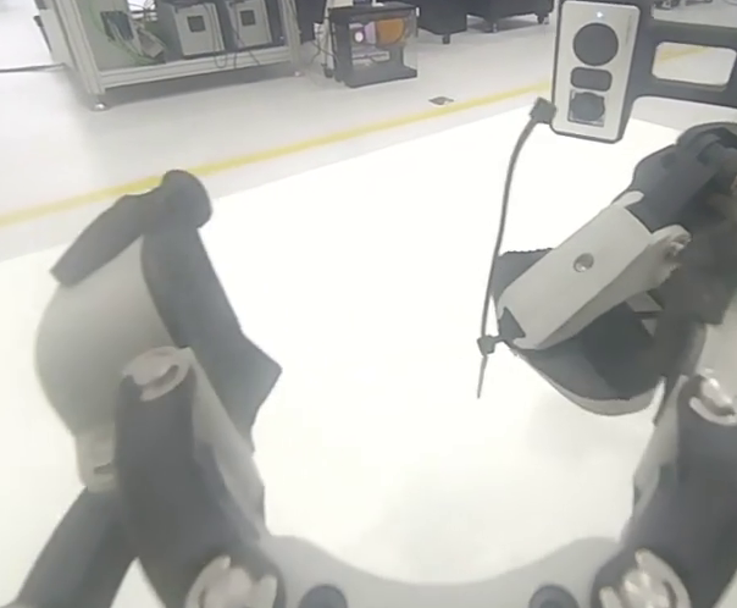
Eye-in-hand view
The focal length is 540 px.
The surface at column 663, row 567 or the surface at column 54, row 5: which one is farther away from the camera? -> It's the surface at column 54, row 5.
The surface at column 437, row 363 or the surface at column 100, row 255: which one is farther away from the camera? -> It's the surface at column 437, row 363.
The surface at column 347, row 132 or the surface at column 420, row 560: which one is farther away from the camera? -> It's the surface at column 347, row 132.
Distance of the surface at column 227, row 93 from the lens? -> Depth: 124.8 in.
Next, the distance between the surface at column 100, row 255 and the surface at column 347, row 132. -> Straight line: 102.6 in.
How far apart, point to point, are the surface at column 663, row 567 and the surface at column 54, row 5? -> Roughly 136.1 in.
